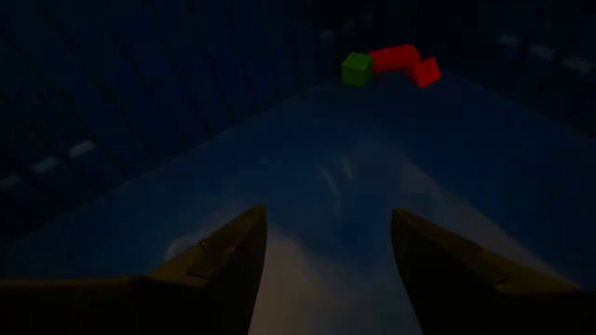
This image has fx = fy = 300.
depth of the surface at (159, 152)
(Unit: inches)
12.9 inches.
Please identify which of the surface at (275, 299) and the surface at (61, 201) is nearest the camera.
The surface at (275, 299).
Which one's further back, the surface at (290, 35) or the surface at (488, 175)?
The surface at (290, 35).
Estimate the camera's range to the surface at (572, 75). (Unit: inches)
10.7 inches.
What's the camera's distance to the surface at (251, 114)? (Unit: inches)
14.4 inches.
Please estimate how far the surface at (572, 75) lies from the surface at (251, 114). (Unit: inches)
12.6 inches.
